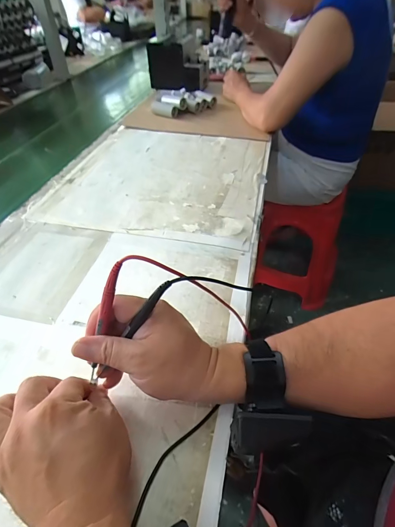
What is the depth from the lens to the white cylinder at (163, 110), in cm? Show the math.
Edges: (151, 106), (178, 112)
Actual size across the view ≈ 8.0 cm
Apparent size = √((178 - 151)² + (112 - 106)²) = 28 px
Focal length ≈ 320 px
Depth = focal length × actual size / apparent size = 320 × 8.0 / 28 = 91.4 cm
